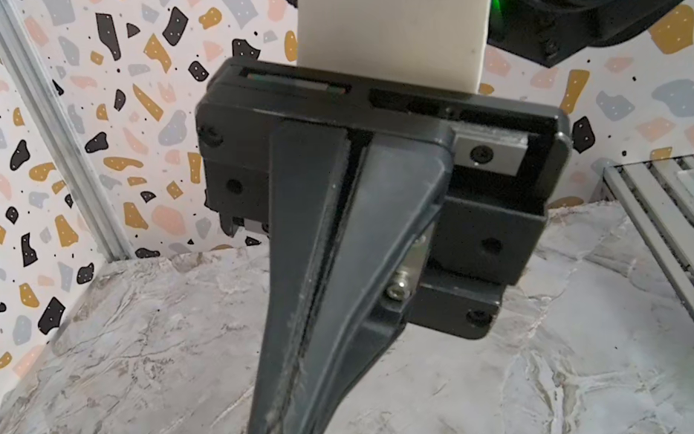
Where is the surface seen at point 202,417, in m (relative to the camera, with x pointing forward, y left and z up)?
(0.474, 0.147, -0.190)

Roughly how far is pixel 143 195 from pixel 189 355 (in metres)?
0.326

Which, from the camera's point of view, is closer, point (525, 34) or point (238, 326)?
point (525, 34)

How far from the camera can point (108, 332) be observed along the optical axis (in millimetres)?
612

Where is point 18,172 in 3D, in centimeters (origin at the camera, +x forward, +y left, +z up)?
(63.6, 46.6, 5.9)

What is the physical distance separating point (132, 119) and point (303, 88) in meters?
0.653

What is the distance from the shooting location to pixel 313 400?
10.1cm

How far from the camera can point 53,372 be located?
22.20 inches

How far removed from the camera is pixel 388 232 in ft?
0.387

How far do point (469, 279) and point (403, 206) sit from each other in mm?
53

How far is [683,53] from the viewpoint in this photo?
0.633m

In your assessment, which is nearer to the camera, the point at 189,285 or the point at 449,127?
the point at 449,127

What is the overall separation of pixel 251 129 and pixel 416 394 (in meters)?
0.378

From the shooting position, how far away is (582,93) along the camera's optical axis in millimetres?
659

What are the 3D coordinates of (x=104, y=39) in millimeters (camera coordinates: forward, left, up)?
(652, 337, 229)

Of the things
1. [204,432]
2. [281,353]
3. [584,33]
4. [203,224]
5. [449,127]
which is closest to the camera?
[281,353]

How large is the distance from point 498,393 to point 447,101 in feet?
1.202

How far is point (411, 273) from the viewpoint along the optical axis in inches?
5.86

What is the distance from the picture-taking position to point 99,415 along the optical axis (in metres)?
0.495

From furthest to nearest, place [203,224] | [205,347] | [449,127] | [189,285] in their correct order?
[203,224] → [189,285] → [205,347] → [449,127]

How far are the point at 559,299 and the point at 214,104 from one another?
1.559ft

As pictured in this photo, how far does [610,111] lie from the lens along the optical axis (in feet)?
2.194

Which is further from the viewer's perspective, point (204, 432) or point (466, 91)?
point (204, 432)
